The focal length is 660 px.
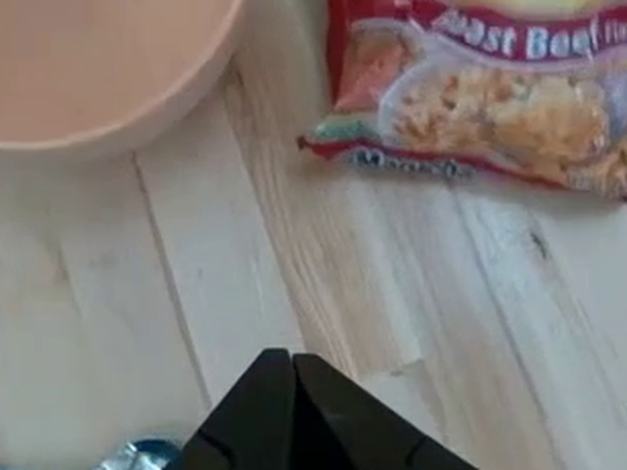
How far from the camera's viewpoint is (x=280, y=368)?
0.094m

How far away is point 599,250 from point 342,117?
0.117m

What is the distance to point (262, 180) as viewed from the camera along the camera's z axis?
11.22 inches

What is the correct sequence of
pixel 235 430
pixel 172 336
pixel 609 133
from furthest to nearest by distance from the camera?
pixel 172 336 → pixel 609 133 → pixel 235 430

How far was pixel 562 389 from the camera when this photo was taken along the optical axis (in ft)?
0.879

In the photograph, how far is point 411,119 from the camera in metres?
0.252

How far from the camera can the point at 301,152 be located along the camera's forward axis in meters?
0.287

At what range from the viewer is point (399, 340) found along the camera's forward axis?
0.891 feet

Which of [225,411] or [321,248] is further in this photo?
[321,248]

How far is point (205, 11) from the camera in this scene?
27.4 cm

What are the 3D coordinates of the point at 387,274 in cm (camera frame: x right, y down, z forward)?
(2.9, 1.7, 27.7)

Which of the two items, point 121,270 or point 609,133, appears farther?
point 121,270

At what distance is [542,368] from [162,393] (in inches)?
5.97

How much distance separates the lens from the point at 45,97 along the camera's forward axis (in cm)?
27.9

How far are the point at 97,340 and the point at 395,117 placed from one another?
15.1 centimetres

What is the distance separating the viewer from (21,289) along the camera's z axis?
0.275 metres

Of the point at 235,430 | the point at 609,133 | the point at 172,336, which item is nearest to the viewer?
the point at 235,430

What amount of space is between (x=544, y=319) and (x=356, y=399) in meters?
0.207

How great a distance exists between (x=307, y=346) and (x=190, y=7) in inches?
5.89

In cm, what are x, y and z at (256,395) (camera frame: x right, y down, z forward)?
(-0.7, 2.0, 8.4)

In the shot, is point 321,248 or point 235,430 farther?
point 321,248

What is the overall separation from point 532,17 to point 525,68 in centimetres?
1.7

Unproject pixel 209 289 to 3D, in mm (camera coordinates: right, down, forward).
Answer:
(-44, 23, 275)
